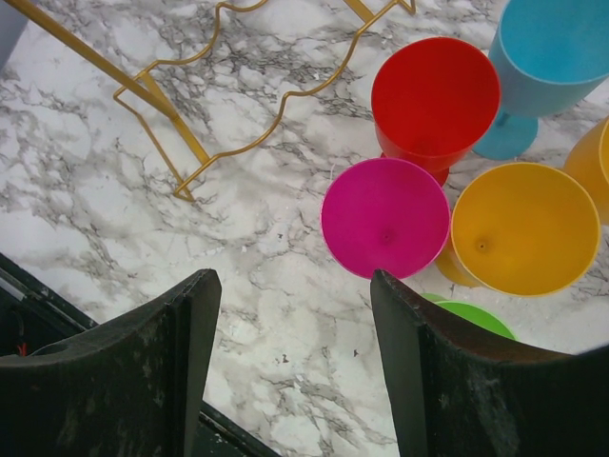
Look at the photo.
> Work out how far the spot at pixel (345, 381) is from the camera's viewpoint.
about 39.8 centimeters
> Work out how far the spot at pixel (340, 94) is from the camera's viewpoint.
about 43.7 centimeters
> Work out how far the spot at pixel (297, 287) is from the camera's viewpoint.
about 42.2 centimeters
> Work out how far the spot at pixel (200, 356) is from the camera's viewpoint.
about 12.3 centimeters
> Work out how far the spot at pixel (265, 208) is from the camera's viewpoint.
about 44.1 centimeters
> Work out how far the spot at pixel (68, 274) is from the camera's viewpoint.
about 49.3 centimeters
